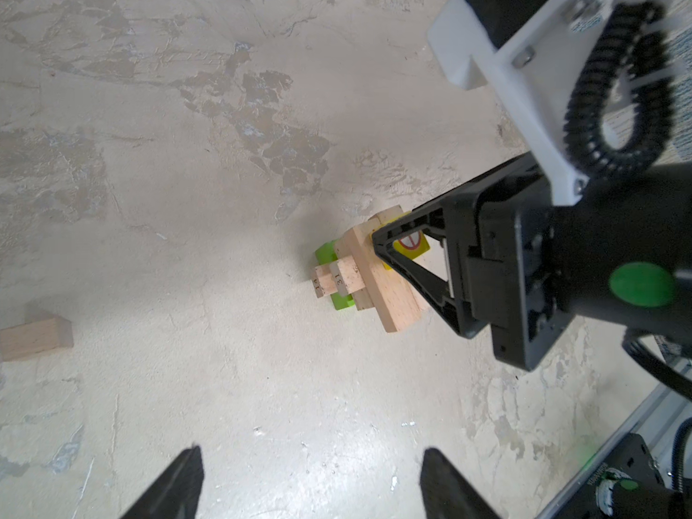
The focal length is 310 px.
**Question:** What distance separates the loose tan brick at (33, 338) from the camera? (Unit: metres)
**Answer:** 0.184 m

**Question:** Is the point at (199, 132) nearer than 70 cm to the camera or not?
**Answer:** Yes

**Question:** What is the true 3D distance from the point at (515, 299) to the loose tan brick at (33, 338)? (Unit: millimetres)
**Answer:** 273 mm

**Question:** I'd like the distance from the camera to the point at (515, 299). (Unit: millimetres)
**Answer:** 124 mm

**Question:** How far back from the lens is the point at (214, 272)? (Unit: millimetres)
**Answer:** 273 mm

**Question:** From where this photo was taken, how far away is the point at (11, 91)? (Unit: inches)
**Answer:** 9.1 in

